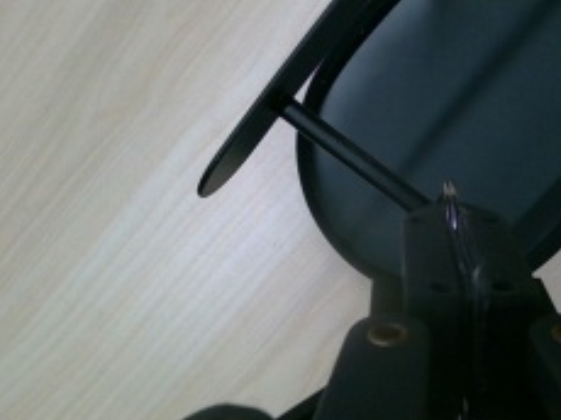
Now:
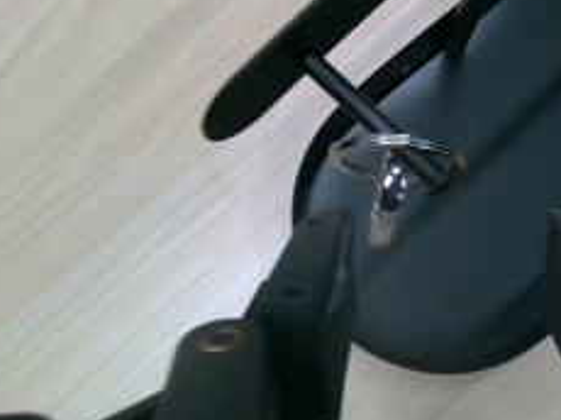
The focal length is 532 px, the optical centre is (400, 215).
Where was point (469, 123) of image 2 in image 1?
[466, 45]
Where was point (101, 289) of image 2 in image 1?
[133, 248]
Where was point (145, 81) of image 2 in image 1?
[129, 38]
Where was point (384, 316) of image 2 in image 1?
[398, 246]
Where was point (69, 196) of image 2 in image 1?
[83, 164]
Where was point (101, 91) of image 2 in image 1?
[88, 54]
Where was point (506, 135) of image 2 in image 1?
[504, 54]
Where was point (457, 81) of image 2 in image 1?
[450, 1]
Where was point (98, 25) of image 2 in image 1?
out of view
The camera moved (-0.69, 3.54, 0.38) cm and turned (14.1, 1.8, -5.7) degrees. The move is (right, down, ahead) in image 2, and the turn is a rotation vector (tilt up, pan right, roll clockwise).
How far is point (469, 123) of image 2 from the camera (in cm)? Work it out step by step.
Match in image 1: (466, 45)
Lens distortion: small
Corrected for the turn = (466, 45) rotated by (-14.1, -1.8, 5.7) degrees = (456, 188)
Shift in y = 188 − 123 = 65 px
Pixels from centre = 188 − 215 = -27 px
Depth = (focal length × move down − pixels from centre × move ahead) ÷ shift = (532 × 3.54 − (-27) × 0.38) ÷ 65 = (1883.28 − (-10.26)) ÷ 65 = 1893.54 ÷ 65 = 29.1 cm
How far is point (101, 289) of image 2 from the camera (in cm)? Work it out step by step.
Match in image 1: (133, 248)
Lens distortion: small
Corrected for the turn = (133, 248) rotated by (-14.1, -1.8, 5.7) degrees = (91, 356)
Shift in y = 356 − 289 = 67 px
Pixels from centre = 356 − 215 = 141 px
Depth = (focal length × move down − pixels from centre × move ahead) ÷ shift = (532 × 3.54 − 141 × 0.38) ÷ 67 = (1883.28 − 53.58) ÷ 67 = 1829.7 ÷ 67 = 27.3 cm
